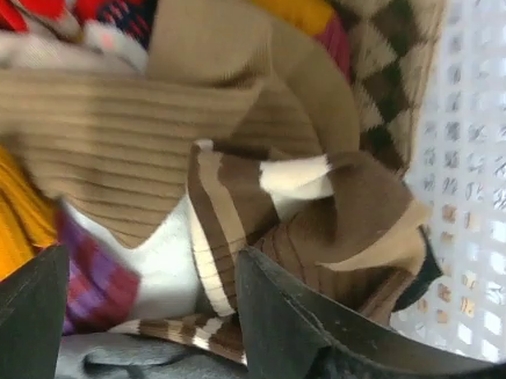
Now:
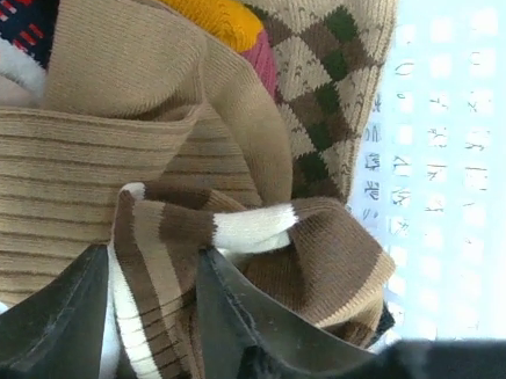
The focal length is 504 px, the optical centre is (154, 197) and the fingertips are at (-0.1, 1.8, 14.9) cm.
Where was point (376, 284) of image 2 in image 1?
[408, 226]
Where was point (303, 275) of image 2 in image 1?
[337, 215]
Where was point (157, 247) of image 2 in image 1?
[221, 190]
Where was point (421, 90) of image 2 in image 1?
[466, 61]
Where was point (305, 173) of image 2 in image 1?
[374, 144]
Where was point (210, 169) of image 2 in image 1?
[280, 133]
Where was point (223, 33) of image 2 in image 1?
[295, 19]
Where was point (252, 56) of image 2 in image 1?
[324, 38]
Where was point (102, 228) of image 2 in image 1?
[183, 174]
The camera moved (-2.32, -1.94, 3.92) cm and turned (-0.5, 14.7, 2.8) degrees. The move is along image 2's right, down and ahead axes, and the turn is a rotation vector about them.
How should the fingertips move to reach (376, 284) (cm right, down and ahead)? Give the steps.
Same point in image 1: (408, 226)
Lens distortion: small
Corrected for the turn = (408, 226) rotated by (0.5, -14.7, -2.8) degrees = (262, 211)
Disparity in x = 262 − 376 = -114 px
Pixels from centre = 262 − 154 = 108 px
Depth = (focal length × move right − pixels from centre × move ahead) / disparity = (504 × (-2.32) − 108 × 3.92) / (-114) = (-1169.28 − 423.36) / (-114) = -1592.64 / (-114) = 14.0 cm
Right of the camera = (x − centre x) × depth / focal length = (376 − 154) × 14.0 / 504 = 6.2 cm
Down from the camera = (y − centre y) × depth / focal length = (284 − 197) × 14.0 / 504 = 2.4 cm
From the fingertips = (right, down, depth) − fingertips = (6.2, 2.4, 14.0) − (-0.1, 1.8, 14.9) = (6.3, 0.6, -0.9) cm
Would closing now pinch that exact spot? no
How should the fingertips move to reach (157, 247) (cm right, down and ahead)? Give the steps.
Same point in image 1: (221, 190)
Lens distortion: small
Corrected for the turn = (221, 190) rotated by (0.5, -14.7, -2.8) degrees = (90, 185)
Disparity in x = 90 − 157 = -67 px
Pixels from centre = 90 − 154 = -64 px
Depth = (focal length × move right − pixels from centre × move ahead) / disparity = (504 × (-2.32) − (-64) × 3.92) / (-67) = (-1169.28 − (-250.88)) / (-67) = -918.4 / (-67) = 13.7 cm
Right of the camera = (x − centre x) × depth / focal length = (157 − 154) × 13.7 / 504 = 0.1 cm
Down from the camera = (y − centre y) × depth / focal length = (247 − 197) × 13.7 / 504 = 1.4 cm
From the fingertips = (right, down, depth) − fingertips = (0.1, 1.4, 13.7) − (-0.1, 1.8, 14.9) = (0.2, -0.4, -1.2) cm
Would closing now pinch that exact spot? maybe
